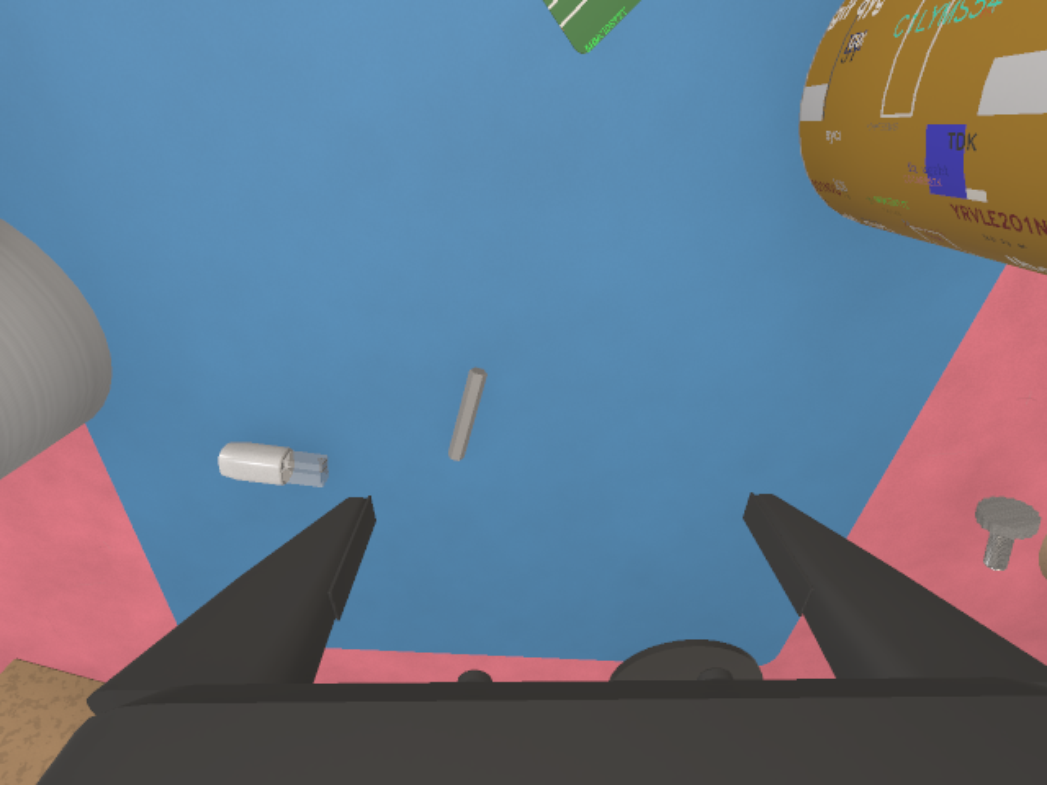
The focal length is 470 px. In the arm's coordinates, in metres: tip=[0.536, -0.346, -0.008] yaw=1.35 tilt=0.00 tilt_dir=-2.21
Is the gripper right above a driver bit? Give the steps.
Driver bit: pixel (467, 412)
Where the gripper would land: (548, 393)
Gap right in the picture ≈ -0.032 m
Gap up in the picture ≈ -0.005 m
Picture right, in the arm's axes = (cos(yaw), sin(yaw)) = (cos(1.35), sin(1.35)) = (0.219, 0.976)
Picture up, in the arm's axes = (-sin(yaw), cos(yaw)) = (-0.976, 0.219)
Move = gap right × picture right + gap up × picture up = -0.032 × (0.219, 0.976) + (-0.005) × (-0.976, 0.219) = (-0.002, -0.032) m
New position = tip + move = (0.536, -0.346) + (-0.002, -0.032) = (0.534, -0.378) m
Length of the move = √((-0.002)² + (-0.032)²) = 0.032 m
Lined up (within 0.02 m)? 0.032 ≥ 0.02, so no
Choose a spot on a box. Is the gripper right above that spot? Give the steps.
Box: pixel (38, 717)
Where the gripper would land: (548, 393)
Gap right in the picture ≈ -0.273 m
Gap up in the picture ≈ -0.187 m
Picture right, in the arm's axes = (cos(yaw), sin(yaw)) = (cos(1.35), sin(1.35)) = (0.219, 0.976)
Picture up, in the arm's axes = (-sin(yaw), cos(yaw)) = (-0.976, 0.219)
Move = gap right × picture right + gap up × picture up = -0.273 × (0.219, 0.976) + (-0.187) × (-0.976, 0.219) = (0.123, -0.307) m
New position = tip + move = (0.536, -0.346) + (0.123, -0.307) = (0.659, -0.653) m
Length of the move = √(0.123² + (-0.307)²) = 0.331 m
Lined up (within 0.02 m)? 0.331 ≥ 0.02, so no
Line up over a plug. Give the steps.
Plug: pixel (272, 465)
Where the gripper would land: (548, 393)
Gap right in the picture ≈ -0.108 m
Gap up in the picture ≈ -0.025 m
Picture right, in the arm's axes = (cos(yaw), sin(yaw)) = (cos(1.35), sin(1.35)) = (0.219, 0.976)
Picture up, in the arm's axes = (-sin(yaw), cos(yaw)) = (-0.976, 0.219)
Move = gap right × picture right + gap up × picture up = -0.108 × (0.219, 0.976) + (-0.025) × (-0.976, 0.219) = (0.001, -0.111) m
New position = tip + move = (0.536, -0.346) + (0.001, -0.111) = (0.537, -0.457) m
Length of the move = √(0.001² + (-0.111)²) = 0.111 m
Already lined up (within 0.02 m)? 0.111 ≥ 0.02, so no
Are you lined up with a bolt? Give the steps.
Bolt: pixel (1005, 527)
Where the gripper would land: (548, 393)
Gap right in the picture ≈ 0.190 m
Gap up in the picture ≈ -0.055 m
Picture right, in the arm's axes = (cos(yaw), sin(yaw)) = (cos(1.35), sin(1.35)) = (0.219, 0.976)
Picture up, in the arm's axes = (-sin(yaw), cos(yaw)) = (-0.976, 0.219)
Move = gap right × picture right + gap up × picture up = 0.190 × (0.219, 0.976) + (-0.055) × (-0.976, 0.219) = (0.095, 0.173) m
New position = tip + move = (0.536, -0.346) + (0.095, 0.173) = (0.631, -0.173) m
Length of the move = √(0.095² + 0.173²) = 0.197 m
Lined up (within 0.02 m)? 0.197 ≥ 0.02, so no
